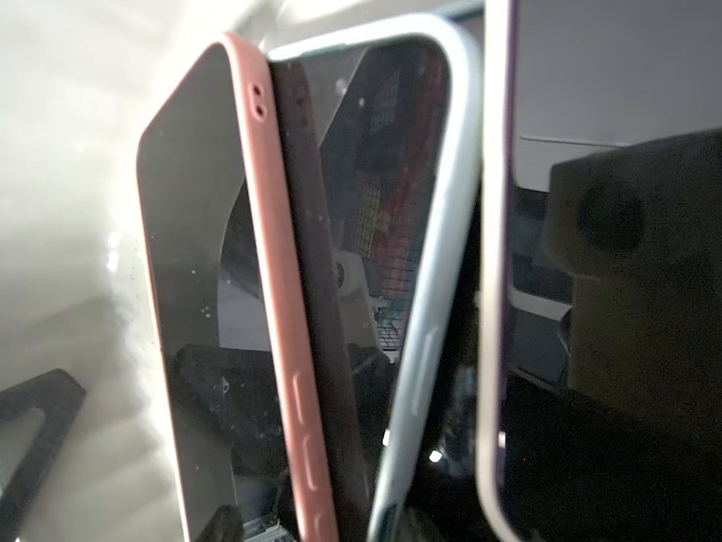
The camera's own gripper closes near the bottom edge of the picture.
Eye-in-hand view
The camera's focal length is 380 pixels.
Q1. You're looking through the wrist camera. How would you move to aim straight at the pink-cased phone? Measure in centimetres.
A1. 1.1 centimeters left and 5.6 centimeters up, roughly.

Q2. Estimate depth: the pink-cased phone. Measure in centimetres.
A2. 8.5 centimeters from the camera.

